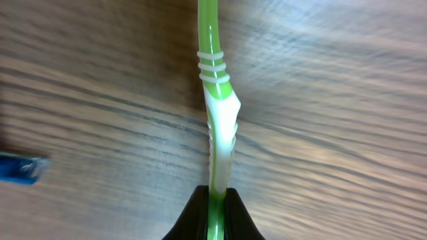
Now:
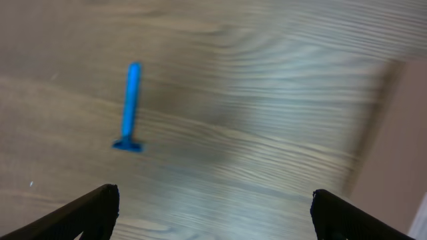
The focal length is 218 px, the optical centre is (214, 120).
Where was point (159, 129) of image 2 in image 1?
[78, 125]
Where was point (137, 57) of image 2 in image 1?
out of view
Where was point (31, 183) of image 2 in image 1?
out of view
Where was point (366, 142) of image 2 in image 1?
out of view
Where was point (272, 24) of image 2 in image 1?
out of view
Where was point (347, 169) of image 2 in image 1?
out of view
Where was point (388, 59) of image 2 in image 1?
out of view
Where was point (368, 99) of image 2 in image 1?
out of view
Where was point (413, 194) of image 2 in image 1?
out of view
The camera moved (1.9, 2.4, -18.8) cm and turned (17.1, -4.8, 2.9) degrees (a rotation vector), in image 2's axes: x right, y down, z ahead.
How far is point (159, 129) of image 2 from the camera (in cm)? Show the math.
Match in image 1: (78, 125)
Lens distortion: small
Corrected for the turn = (78, 125) rotated by (-17.1, 4.8, -2.9) degrees = (98, 197)
Parallax in y = 197 − 129 = 68 px
Pixels from centre = 197 − 120 = 77 px
Depth = (focal length × move down − pixels from centre × move ahead) ÷ parallax = (218 × 2.4 − 77 × (-18.8)) ÷ 68 = (523.2 − (-1447.6)) ÷ 68 = 1970.8 ÷ 68 = 29.0 cm
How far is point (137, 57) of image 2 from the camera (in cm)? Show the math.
Match in image 1: out of view, so can't triangulate
Estimated depth ≈ 27.4 cm
